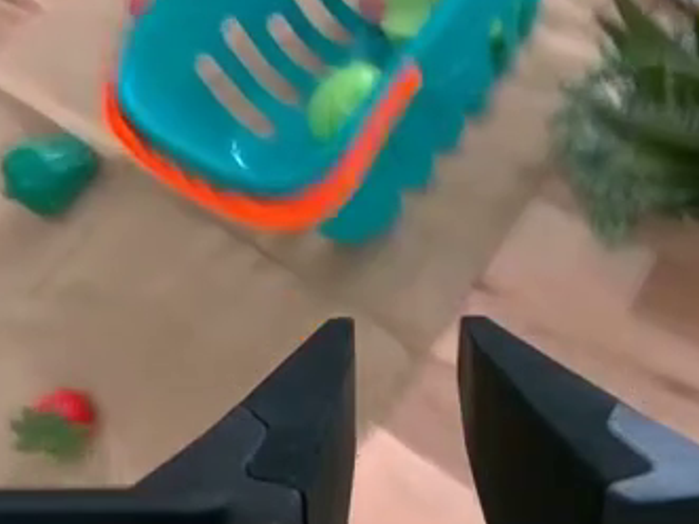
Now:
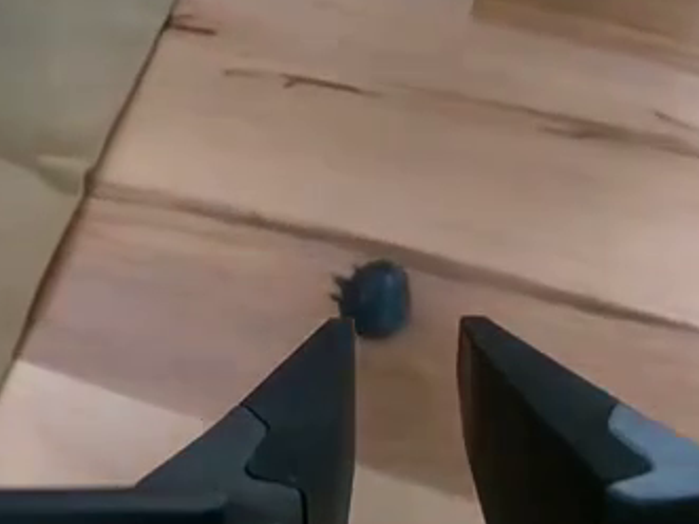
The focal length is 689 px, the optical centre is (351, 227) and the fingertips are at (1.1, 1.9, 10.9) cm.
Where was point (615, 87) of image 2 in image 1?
out of view
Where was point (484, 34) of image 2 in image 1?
[634, 323]
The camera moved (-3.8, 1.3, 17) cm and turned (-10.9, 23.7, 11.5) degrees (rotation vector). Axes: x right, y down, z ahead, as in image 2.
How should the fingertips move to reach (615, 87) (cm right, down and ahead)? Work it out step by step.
Match in image 1: out of view, so can't triangulate
Estimated depth ~ 15.2 cm
Right of the camera = (x - centre x) * depth / focal length = (615 - 351) * 15.2 / 689 = 5.8 cm
Down from the camera = (y - centre y) * depth / focal length = (87 - 227) * 15.2 / 689 = -3.1 cm
Offset = (right, down, depth) - fingertips = (5.8, -3.1, 15.2) - (1.1, 1.9, 10.9) = (4.7, -5.0, 4.3) cm
Would closing now pinch that exact spot? no
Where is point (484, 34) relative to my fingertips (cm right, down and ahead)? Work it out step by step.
Match in image 1: (634, 323)
Lens distortion: small
Without the rotation = (634, 323) rotated by (10.9, -23.7, -11.5) degrees = (335, 162)
Parallax in x = 335 - 484 = -149 px
Pixels from centre = 335 - 351 = -16 px
Depth = (focal length * move right - pixels from centre * move ahead) / parallax = (689 * (-3.8) - (-16) * 17) / (-149) = (-2618.2 - (-272)) / (-149) = -2346.2 / (-149) = 15.7 cm
Right of the camera = (x - centre x) * depth / focal length = (484 - 351) * 15.7 / 689 = 3.0 cm
Down from the camera = (y - centre y) * depth / focal length = (34 - 227) * 15.7 / 689 = -4.4 cm
Offset = (right, down, depth) - fingertips = (3.0, -4.4, 15.7) - (1.1, 1.9, 10.9) = (1.9, -6.3, 4.8) cm
Would closing now pinch that exact spot? no
